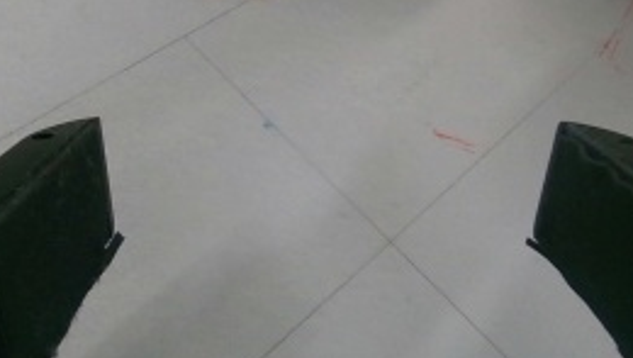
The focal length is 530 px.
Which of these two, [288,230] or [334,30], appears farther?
[334,30]

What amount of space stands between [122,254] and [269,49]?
8.1cm

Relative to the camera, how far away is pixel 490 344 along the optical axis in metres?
0.14

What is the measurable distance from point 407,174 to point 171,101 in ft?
0.24

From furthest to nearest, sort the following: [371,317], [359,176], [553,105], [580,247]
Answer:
[553,105] → [359,176] → [371,317] → [580,247]

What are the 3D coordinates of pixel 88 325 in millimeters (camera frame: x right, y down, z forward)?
(-54, 35, 122)

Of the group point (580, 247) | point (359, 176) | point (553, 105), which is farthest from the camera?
point (553, 105)

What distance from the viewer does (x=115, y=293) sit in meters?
0.13

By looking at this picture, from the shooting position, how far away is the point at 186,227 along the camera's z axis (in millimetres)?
138

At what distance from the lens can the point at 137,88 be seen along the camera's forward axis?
0.516ft

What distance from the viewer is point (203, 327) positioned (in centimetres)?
12.6

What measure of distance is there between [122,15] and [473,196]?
124 millimetres

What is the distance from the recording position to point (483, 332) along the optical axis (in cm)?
13.7

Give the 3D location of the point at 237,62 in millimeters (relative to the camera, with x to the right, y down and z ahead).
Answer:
(-25, -37, 168)

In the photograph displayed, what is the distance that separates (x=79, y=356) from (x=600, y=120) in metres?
0.17

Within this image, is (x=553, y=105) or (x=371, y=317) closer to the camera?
(x=371, y=317)

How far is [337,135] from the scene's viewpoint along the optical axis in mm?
160

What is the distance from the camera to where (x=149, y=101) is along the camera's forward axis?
15.6cm

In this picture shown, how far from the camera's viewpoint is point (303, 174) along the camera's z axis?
15.2 centimetres

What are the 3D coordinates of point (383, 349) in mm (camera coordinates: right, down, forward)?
(16, 42, 131)

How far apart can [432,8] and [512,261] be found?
96 mm

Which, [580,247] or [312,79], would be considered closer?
[580,247]
